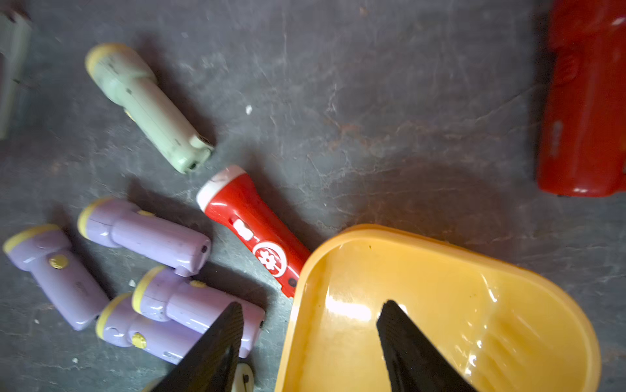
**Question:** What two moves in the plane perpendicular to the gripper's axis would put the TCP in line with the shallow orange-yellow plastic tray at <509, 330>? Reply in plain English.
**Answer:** The alignment correction needed for the shallow orange-yellow plastic tray at <509, 330> in the gripper's own frame is 148 mm to the right and 70 mm down.

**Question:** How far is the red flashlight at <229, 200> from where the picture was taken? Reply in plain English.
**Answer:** The z-distance from the camera to the red flashlight at <229, 200> is 177 mm.

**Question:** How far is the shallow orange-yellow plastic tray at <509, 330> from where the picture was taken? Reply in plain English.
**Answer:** The z-distance from the camera to the shallow orange-yellow plastic tray at <509, 330> is 163 mm.

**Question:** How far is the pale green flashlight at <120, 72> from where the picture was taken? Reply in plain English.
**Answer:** The z-distance from the camera to the pale green flashlight at <120, 72> is 192 mm.

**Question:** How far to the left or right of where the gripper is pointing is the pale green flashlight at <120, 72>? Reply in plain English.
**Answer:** Measured sideways from the fingers, the position of the pale green flashlight at <120, 72> is 167 mm to the left.

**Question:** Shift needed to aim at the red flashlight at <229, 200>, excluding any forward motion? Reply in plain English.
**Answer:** To face the red flashlight at <229, 200> head-on, the hand should translate 66 mm to the left and 3 mm up.

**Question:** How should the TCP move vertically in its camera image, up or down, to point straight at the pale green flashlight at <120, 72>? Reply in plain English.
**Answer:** In this camera frame, the fingers aim at the pale green flashlight at <120, 72> once they move up.

